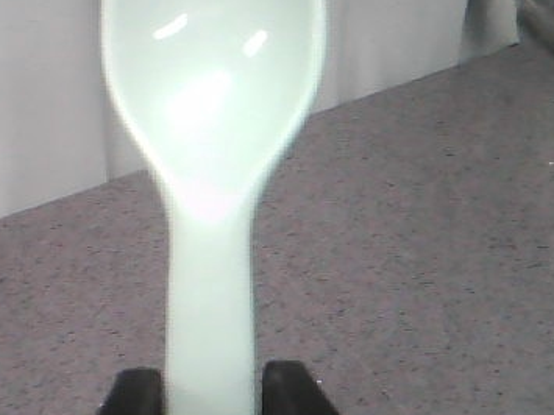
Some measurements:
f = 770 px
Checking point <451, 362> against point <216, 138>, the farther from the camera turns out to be point <451, 362>.
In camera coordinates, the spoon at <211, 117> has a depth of 5 inches.
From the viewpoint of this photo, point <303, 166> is 26 inches away.
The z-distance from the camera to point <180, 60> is 5 inches.
